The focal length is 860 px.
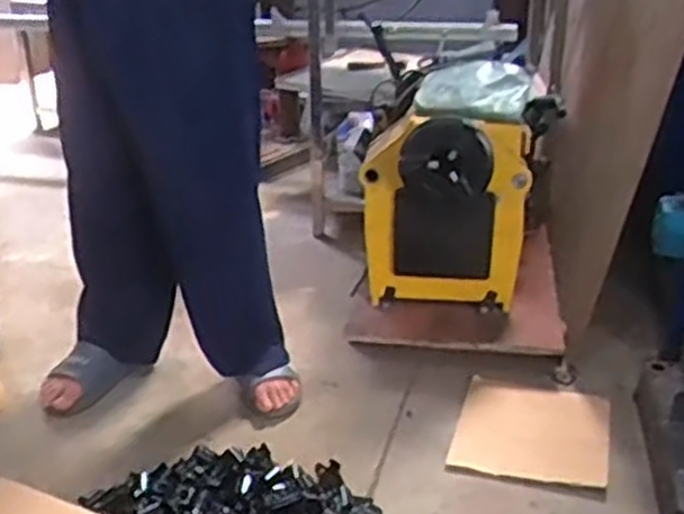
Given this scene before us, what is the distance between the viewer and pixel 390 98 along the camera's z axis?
2141mm

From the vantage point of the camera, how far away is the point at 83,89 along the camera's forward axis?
1422mm

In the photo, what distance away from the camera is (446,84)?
1.775m

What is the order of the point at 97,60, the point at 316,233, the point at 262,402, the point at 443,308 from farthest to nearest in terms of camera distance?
the point at 316,233
the point at 443,308
the point at 262,402
the point at 97,60

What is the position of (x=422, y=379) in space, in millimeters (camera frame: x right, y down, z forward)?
(157, 239, 1652)

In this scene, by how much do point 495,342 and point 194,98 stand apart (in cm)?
79.0

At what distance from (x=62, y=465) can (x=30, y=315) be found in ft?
1.978

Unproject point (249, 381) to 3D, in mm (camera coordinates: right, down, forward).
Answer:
(-171, 231, 1580)

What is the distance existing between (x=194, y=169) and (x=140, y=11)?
0.253 meters

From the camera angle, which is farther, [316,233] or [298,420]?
[316,233]

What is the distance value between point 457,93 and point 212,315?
66.4 centimetres

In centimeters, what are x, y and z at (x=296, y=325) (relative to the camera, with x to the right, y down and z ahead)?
(-9.4, 14.3, 178.3)

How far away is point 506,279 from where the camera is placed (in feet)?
5.707

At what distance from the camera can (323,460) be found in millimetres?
1373

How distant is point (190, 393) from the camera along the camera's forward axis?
5.251ft

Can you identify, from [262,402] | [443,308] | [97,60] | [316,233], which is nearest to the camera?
[97,60]

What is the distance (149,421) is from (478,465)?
23.11 inches

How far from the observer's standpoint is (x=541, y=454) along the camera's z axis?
4.622ft

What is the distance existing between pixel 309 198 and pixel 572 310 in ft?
3.034

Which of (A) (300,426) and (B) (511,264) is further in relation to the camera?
(B) (511,264)

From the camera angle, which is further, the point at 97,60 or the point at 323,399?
the point at 323,399

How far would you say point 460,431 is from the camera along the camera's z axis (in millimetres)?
1416

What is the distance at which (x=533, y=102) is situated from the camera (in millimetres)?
2051
